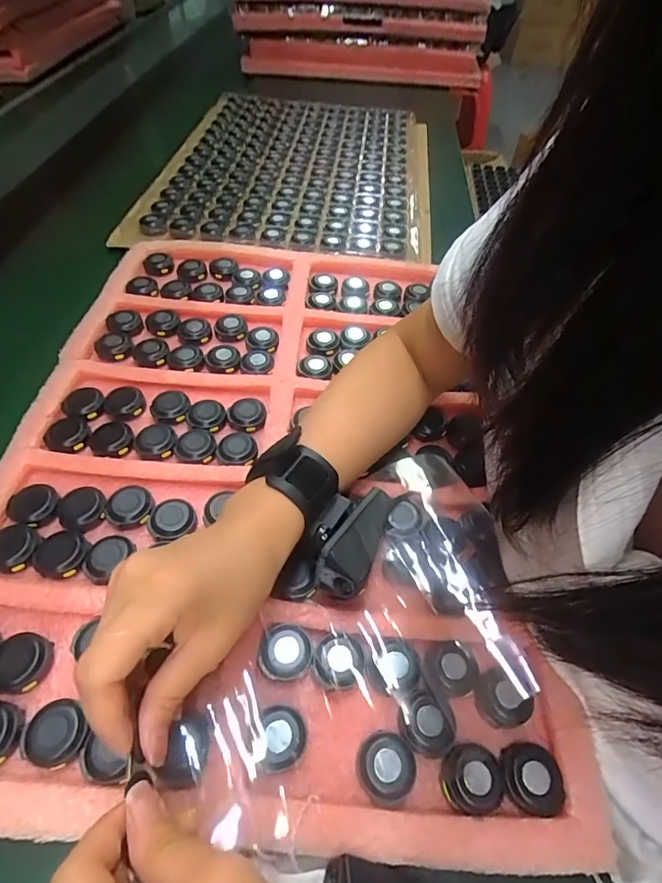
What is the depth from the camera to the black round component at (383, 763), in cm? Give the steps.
Opposite edges: (386, 732), (386, 804)
Actual size across the line of sight ~ 3.7 cm
Size in pixels = 804 - 732 = 72 px
Focal length ~ 460 px
Distance from the camera = focal length * actual size / size in pixels = 460 * 3.7 / 72 = 23.6 cm
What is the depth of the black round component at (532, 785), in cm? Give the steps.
Opposite edges: (532, 742), (532, 816)
Actual size across the line of sight ~ 3.7 cm
Size in pixels = 816 - 742 = 74 px
Distance from the camera = focal length * actual size / size in pixels = 460 * 3.7 / 74 = 23.0 cm
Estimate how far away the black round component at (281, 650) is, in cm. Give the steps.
Opposite edges: (284, 624), (284, 681)
Actual size across the line of sight ~ 3.2 cm
Size in pixels = 681 - 624 = 57 px
Distance from the camera = focal length * actual size / size in pixels = 460 * 3.2 / 57 = 25.8 cm
